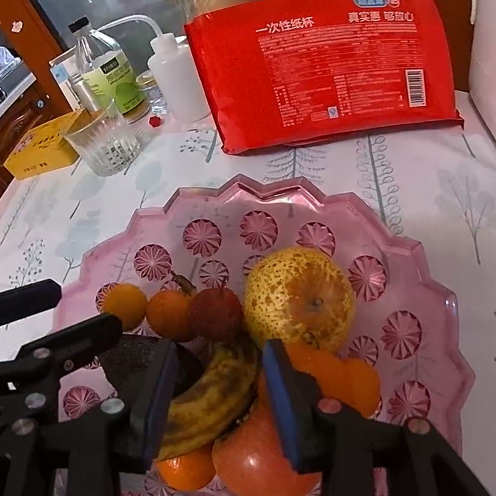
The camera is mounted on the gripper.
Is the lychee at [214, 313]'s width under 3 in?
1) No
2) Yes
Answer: 2
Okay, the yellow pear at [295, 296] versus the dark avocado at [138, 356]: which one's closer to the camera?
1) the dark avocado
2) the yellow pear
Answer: 2
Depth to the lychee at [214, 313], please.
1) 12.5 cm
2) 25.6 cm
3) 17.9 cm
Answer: 3
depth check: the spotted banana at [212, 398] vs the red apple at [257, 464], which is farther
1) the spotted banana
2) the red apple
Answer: 1
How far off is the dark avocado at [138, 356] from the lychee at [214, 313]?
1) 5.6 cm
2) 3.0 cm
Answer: 1
